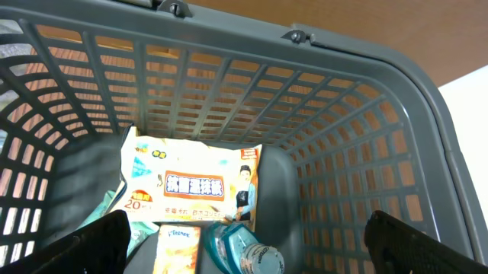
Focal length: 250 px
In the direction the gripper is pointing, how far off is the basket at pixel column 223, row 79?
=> 7.0 inches
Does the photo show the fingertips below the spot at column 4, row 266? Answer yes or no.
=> no
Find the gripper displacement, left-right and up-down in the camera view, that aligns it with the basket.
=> left 0.9 inches and up 0.6 inches
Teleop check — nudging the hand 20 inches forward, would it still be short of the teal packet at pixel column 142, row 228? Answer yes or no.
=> no
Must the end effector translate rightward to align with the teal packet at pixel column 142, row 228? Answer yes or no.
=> no
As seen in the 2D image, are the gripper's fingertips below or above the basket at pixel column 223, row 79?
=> below
